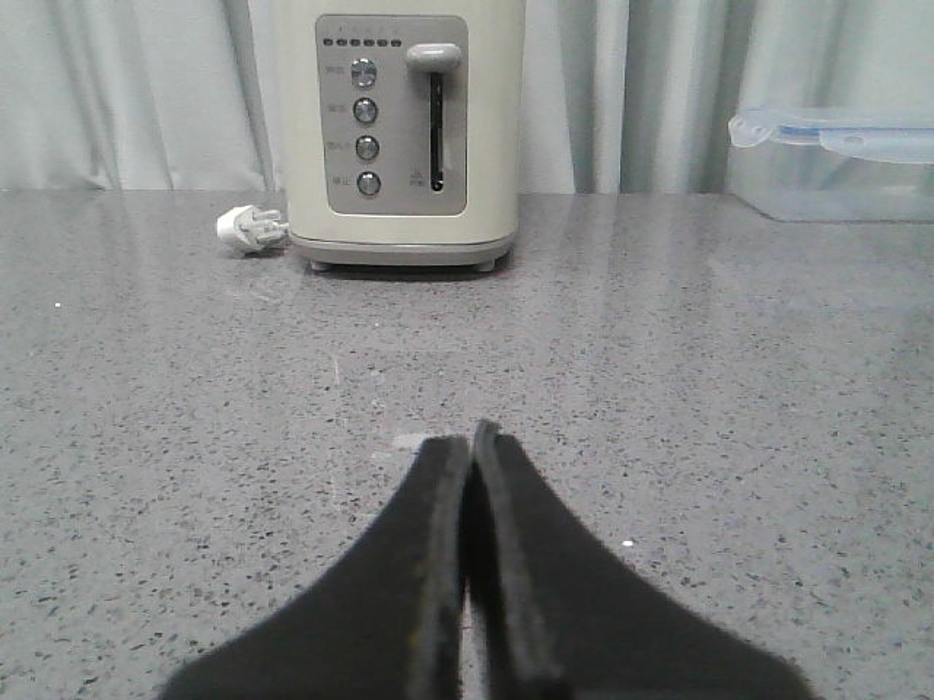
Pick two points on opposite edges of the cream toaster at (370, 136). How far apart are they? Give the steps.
Physical size ~ 13.9 cm
Edge pixels: (282, 136), (517, 136)
Apparent size = 517 - 282 = 235 px
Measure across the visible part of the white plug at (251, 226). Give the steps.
Physical size ~ 3.4 cm
Edge pixels: (250, 204), (254, 254)
Apparent size = sqrt((254 - 250)**2 + (254 - 204)**2) = 50 px
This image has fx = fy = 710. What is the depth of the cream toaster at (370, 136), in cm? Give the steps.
Depth = focal length * physical size / apparent size = 710 * 13.9 / 235 = 42.0 cm
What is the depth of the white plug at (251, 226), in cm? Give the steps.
Depth = focal length * physical size / apparent size = 710 * 3.4 / 50 = 48.3 cm
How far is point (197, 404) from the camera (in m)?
0.310
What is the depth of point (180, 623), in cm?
20.0
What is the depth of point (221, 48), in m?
0.634
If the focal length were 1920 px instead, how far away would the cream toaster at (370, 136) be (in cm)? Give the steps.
Depth = focal length * physical size / apparent size = 1920 * 13.9 / 235 = 113.6 cm
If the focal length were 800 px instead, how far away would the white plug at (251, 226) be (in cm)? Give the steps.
Depth = focal length * physical size / apparent size = 800 * 3.4 / 50 = 54.4 cm
